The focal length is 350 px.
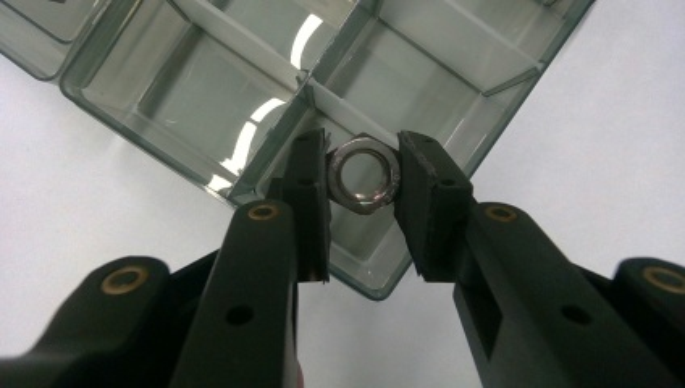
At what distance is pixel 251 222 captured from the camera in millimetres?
77

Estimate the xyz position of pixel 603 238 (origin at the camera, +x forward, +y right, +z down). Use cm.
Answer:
(16.5, 12.4, 2.1)

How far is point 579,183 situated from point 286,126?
13.7 centimetres

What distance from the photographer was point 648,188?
16.5 cm

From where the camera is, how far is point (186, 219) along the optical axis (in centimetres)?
15.7

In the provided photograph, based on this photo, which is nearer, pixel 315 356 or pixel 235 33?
pixel 235 33

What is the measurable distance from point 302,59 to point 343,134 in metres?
0.038

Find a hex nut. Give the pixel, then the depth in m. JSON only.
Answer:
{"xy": [364, 175], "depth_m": 0.158}

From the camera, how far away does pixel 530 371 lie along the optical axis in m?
0.054

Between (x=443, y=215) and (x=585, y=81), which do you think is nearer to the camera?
(x=443, y=215)

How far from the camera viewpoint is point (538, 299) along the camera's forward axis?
0.185ft

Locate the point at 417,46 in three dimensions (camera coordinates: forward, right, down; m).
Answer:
(0.155, 0.033, -0.066)

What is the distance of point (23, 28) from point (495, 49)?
0.582 ft

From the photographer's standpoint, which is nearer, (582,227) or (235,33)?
(235,33)

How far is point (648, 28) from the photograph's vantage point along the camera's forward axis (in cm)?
16.2

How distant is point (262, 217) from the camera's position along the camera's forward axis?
0.079m

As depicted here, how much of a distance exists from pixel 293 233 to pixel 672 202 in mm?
192

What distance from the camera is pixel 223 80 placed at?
15.4 cm
